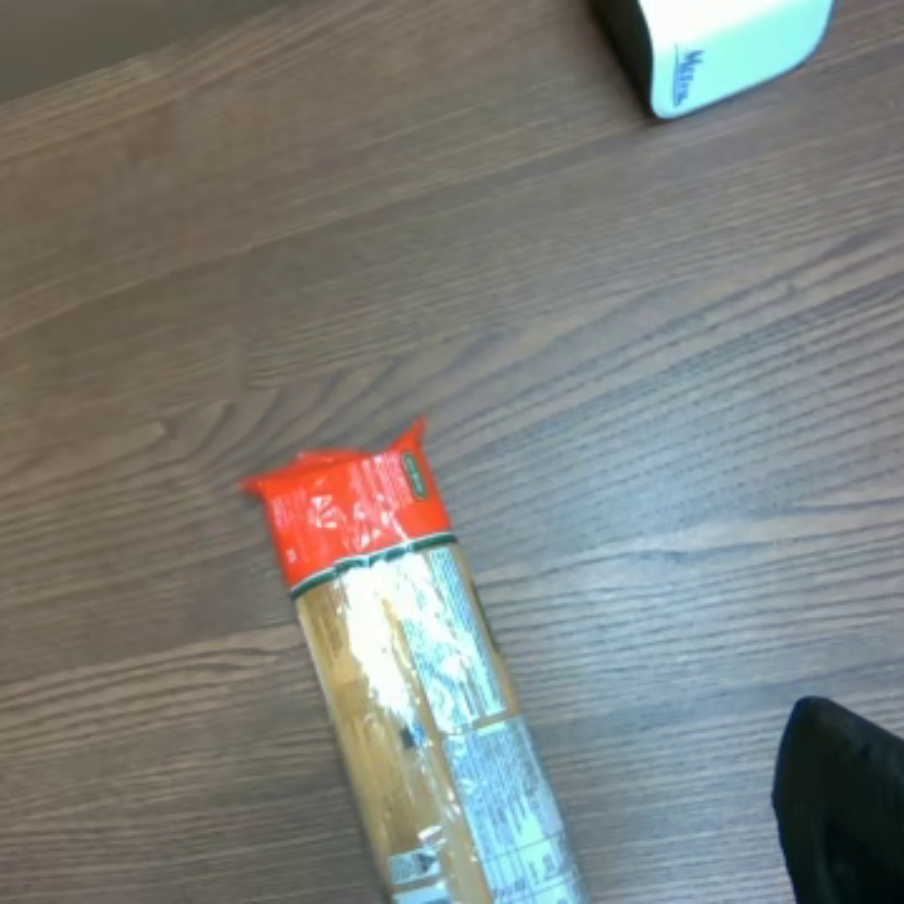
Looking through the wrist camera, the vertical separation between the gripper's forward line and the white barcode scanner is 8 cm up.
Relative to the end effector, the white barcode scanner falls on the right.
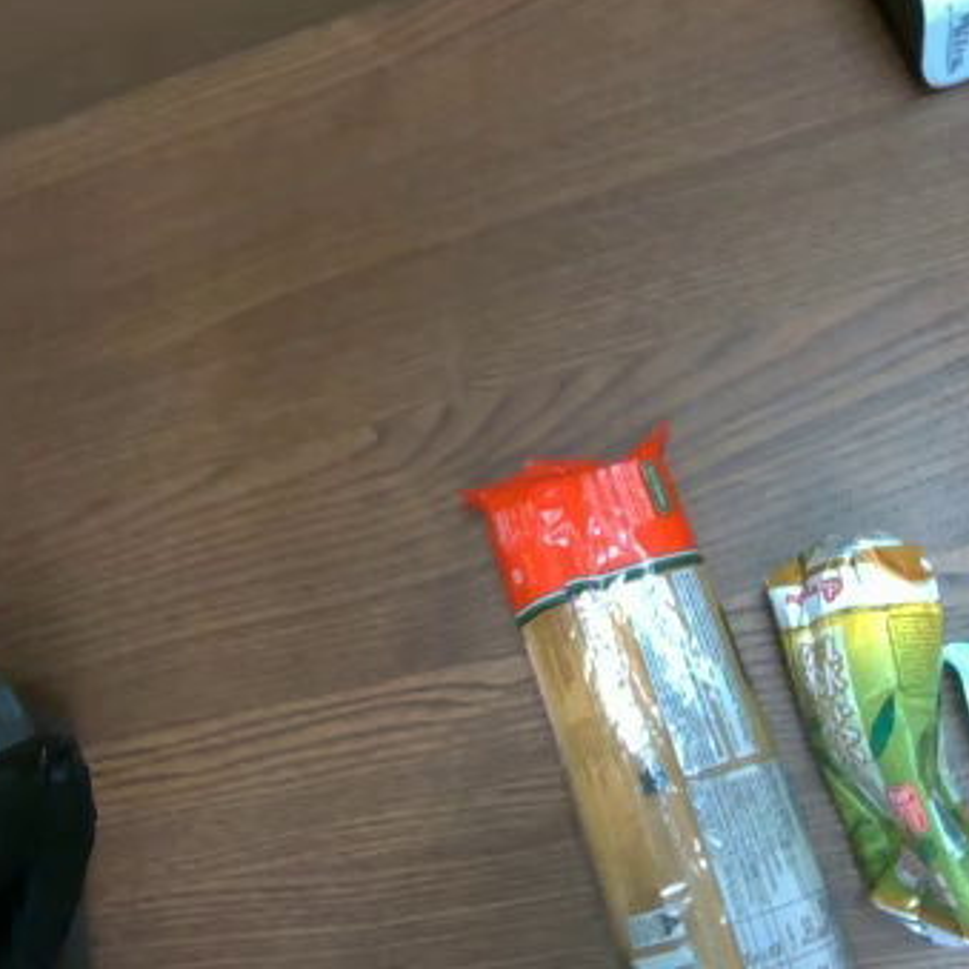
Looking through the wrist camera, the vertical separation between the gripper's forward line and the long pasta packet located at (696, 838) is 20 cm down.
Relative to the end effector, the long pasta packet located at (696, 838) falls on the right.
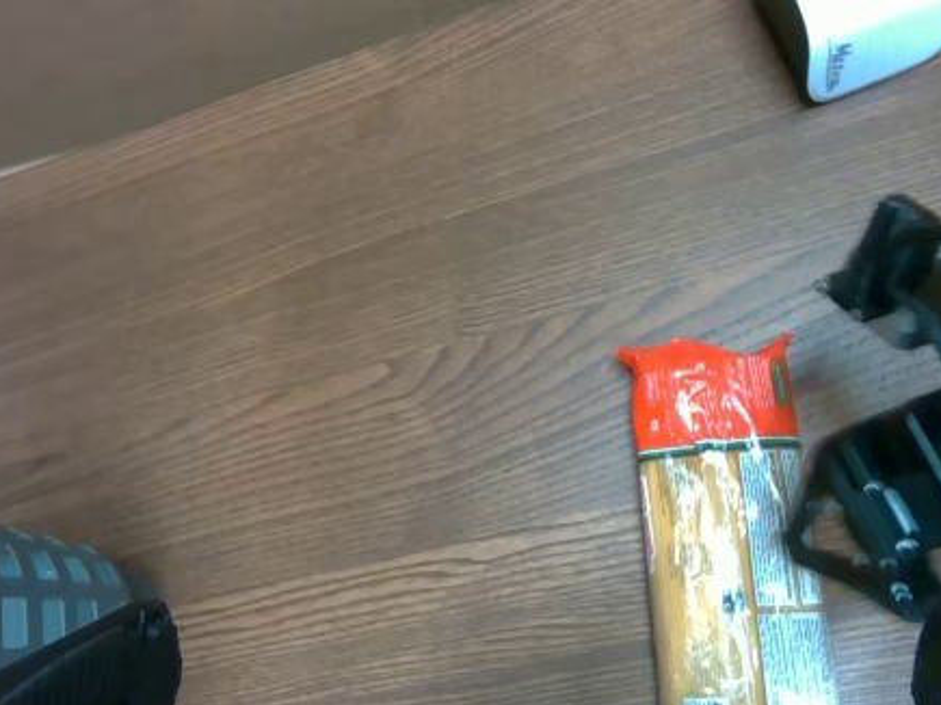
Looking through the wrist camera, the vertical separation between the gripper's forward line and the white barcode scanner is 8 cm up.
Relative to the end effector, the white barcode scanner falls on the right.
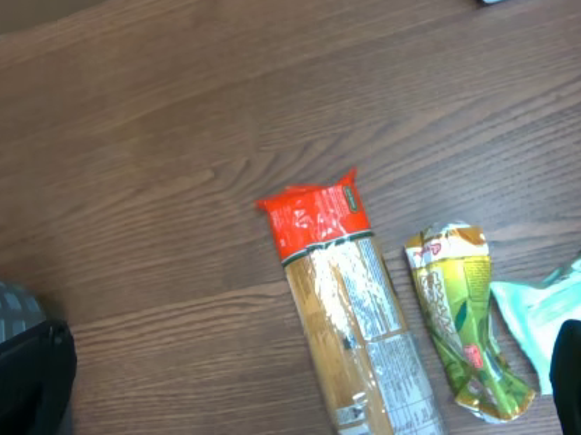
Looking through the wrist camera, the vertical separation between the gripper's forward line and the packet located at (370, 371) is 20 cm down.
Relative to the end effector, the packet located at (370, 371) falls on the right.
